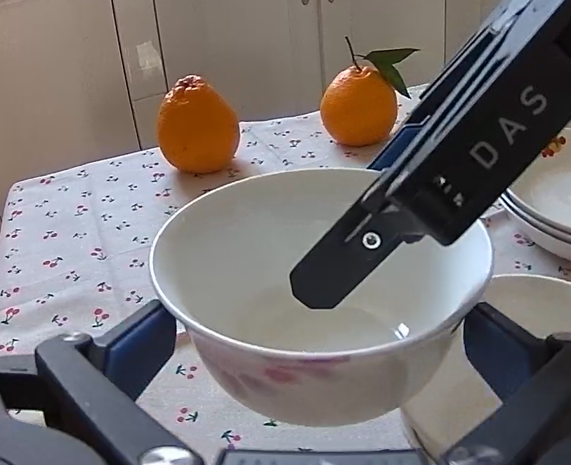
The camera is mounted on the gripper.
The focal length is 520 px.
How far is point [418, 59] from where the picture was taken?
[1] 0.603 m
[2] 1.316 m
2

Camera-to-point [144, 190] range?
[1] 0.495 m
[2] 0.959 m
1

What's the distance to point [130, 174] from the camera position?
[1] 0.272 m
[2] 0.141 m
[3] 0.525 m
3

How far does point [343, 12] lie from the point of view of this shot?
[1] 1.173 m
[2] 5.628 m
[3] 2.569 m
1

